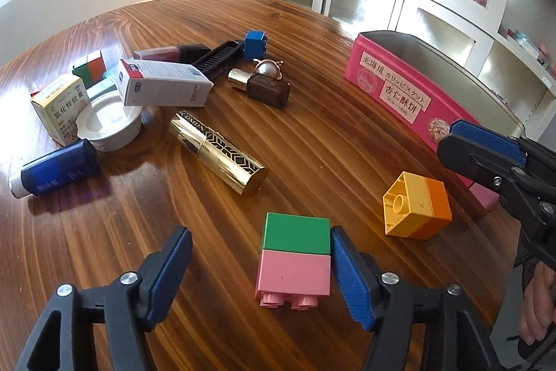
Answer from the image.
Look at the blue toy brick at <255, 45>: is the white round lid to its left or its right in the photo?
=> left
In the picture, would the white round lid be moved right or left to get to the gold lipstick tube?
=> right
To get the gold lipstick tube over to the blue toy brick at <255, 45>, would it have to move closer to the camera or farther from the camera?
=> farther
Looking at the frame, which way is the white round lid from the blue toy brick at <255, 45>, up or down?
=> down
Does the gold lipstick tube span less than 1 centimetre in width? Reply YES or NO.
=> NO
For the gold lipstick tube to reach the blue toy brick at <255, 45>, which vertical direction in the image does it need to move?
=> up
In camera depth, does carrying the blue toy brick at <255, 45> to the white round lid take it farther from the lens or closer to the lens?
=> closer
